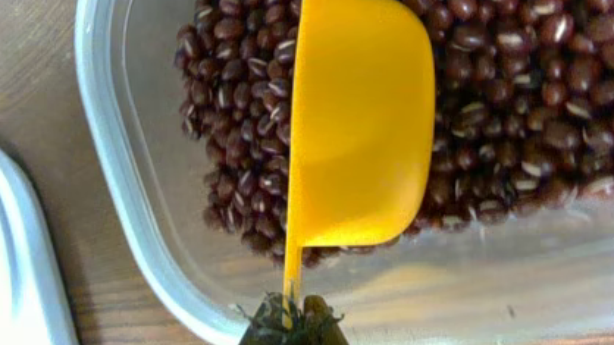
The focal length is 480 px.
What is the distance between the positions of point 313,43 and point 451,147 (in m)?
0.04

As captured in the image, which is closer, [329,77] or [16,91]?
[329,77]

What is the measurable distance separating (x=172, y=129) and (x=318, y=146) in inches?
2.60

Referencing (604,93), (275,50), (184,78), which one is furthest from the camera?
(184,78)

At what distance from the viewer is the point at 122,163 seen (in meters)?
0.14

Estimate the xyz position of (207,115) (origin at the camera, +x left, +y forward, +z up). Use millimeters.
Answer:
(30, 144, 18)

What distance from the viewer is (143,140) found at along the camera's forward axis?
139 mm

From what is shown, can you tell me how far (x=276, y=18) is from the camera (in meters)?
0.13

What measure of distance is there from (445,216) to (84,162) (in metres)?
0.24

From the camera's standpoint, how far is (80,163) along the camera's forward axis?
0.29m

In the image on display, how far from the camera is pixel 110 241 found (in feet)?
0.91

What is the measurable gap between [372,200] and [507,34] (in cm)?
4.8

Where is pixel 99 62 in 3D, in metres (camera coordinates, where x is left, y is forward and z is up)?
(0.060, 0.135, 0.032)

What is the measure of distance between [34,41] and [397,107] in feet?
0.96

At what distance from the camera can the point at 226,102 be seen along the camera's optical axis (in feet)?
0.46

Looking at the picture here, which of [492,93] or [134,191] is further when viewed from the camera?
[134,191]

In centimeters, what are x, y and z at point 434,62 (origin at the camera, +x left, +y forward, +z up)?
(-3.0, 11.2, 2.6)

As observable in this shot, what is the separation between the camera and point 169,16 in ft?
0.45

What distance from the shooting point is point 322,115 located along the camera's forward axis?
3.80 inches

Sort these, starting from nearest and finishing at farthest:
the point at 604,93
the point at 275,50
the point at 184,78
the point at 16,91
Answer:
1. the point at 604,93
2. the point at 275,50
3. the point at 184,78
4. the point at 16,91

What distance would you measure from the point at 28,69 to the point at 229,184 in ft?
0.81

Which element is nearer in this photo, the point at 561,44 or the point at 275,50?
the point at 561,44

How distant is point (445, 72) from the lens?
0.367 feet
